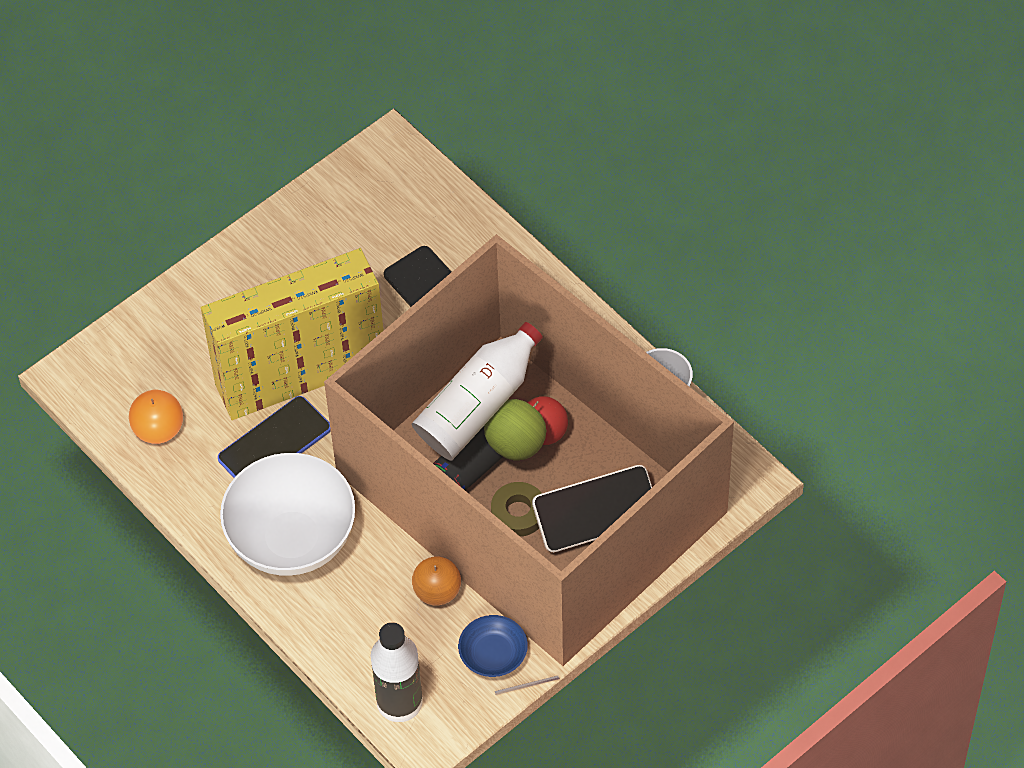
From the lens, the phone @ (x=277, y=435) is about 13.5 feet away.
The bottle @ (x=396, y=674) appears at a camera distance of 12.5 feet.
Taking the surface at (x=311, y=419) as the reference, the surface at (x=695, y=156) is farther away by 3.4 feet.
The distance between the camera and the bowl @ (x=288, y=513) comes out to 13.3 feet.
